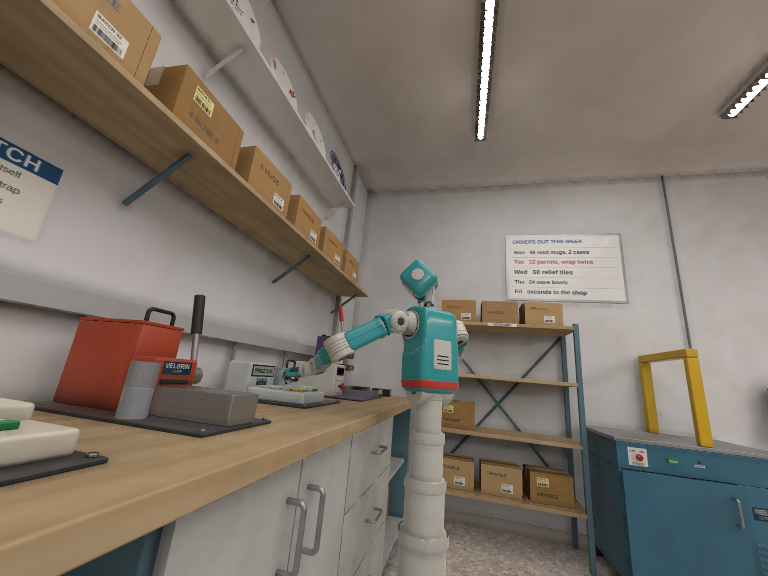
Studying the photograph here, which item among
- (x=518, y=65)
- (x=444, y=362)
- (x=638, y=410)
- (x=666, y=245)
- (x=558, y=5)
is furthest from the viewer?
(x=666, y=245)

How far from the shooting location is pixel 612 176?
274.2 cm

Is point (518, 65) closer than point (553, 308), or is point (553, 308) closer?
point (518, 65)

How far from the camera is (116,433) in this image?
54.0 cm

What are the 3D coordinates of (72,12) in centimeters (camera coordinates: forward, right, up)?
(62.7, -61.5, 54.4)

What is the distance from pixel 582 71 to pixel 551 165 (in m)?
0.87

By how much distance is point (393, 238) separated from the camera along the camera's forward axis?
10.214 ft

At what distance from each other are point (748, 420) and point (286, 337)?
10.092 feet

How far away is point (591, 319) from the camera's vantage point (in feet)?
8.23

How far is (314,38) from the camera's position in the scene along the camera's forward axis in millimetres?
1825

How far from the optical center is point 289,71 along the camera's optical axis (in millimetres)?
1841

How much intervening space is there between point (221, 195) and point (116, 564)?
108.1cm

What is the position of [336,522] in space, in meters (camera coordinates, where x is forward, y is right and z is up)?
(0.882, -0.132, -0.652)

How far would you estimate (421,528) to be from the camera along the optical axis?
0.96 meters

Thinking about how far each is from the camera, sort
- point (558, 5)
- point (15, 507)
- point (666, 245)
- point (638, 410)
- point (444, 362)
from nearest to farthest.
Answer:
1. point (15, 507)
2. point (444, 362)
3. point (558, 5)
4. point (638, 410)
5. point (666, 245)

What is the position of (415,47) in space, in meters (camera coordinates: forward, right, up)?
(1.824, 0.181, 1.381)

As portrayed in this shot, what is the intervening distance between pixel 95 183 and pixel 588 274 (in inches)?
118.62

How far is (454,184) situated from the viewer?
305.5cm

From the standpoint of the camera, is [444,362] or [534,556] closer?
[444,362]

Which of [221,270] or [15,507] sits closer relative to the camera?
[15,507]

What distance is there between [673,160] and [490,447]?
265.9 cm

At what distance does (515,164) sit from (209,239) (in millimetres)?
2464

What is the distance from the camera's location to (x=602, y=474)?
1942mm
